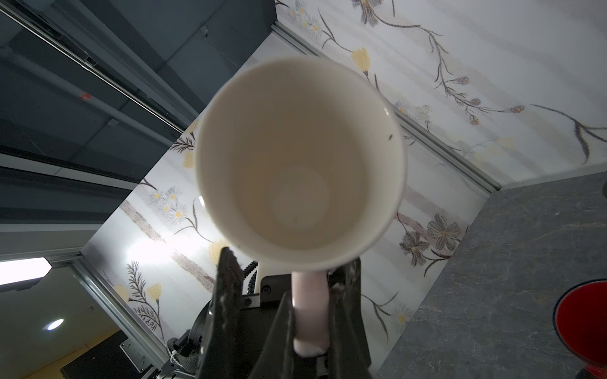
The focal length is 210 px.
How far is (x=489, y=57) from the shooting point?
444 millimetres

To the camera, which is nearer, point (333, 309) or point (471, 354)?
point (333, 309)

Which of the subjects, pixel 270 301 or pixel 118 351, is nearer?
pixel 270 301

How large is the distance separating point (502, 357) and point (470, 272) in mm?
209

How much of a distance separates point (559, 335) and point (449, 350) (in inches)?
10.67

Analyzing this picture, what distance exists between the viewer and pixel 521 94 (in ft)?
1.489

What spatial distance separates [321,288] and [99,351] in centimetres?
99.8

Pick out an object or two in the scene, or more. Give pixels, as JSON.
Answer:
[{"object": "red cup", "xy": [581, 327]}]

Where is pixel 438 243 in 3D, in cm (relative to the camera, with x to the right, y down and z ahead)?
(40.9, 18.4, 69.4)

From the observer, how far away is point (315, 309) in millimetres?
84

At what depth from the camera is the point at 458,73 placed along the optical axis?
1.677 feet

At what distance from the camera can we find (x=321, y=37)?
2.365 feet

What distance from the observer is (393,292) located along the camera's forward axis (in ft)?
2.210

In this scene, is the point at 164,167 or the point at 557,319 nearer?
the point at 557,319

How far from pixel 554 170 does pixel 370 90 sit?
718 mm

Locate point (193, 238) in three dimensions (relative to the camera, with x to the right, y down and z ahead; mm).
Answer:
(-397, 177, 719)

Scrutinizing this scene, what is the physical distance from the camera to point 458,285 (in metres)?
0.544

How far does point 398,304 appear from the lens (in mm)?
666
